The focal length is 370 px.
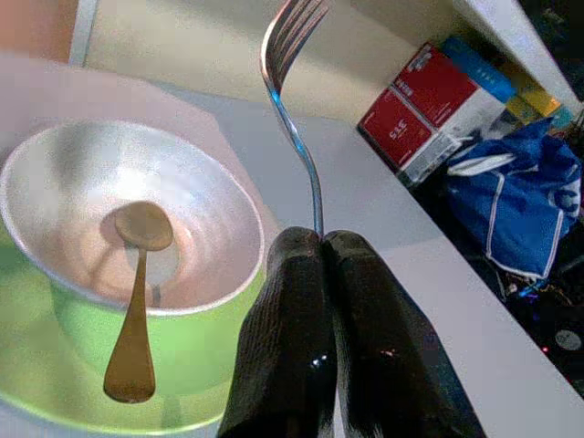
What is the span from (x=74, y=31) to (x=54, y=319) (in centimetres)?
34.7

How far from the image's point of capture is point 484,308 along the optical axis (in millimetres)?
530

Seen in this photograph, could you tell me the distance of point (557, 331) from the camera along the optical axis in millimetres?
778

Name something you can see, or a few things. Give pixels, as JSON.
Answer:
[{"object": "metal fork", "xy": [275, 75]}]

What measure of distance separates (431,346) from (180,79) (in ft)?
1.73

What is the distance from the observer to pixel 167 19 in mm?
444

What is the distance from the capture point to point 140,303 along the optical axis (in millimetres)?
173

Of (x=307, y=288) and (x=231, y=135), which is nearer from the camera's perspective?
(x=307, y=288)

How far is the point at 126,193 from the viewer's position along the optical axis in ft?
0.89

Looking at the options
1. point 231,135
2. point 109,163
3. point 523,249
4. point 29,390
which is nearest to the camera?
point 29,390

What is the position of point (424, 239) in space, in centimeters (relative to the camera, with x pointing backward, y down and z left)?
(-57.8, 3.8, -20.9)

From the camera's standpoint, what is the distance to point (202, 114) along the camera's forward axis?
46.3cm

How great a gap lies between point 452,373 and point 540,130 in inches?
30.86

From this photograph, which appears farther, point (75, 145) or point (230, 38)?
point (230, 38)

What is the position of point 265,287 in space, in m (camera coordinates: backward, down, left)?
(-0.072, 0.014, 0.005)

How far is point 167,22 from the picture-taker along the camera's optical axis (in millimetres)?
446

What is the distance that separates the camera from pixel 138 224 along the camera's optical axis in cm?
26.3

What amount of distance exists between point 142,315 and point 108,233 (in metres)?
0.11
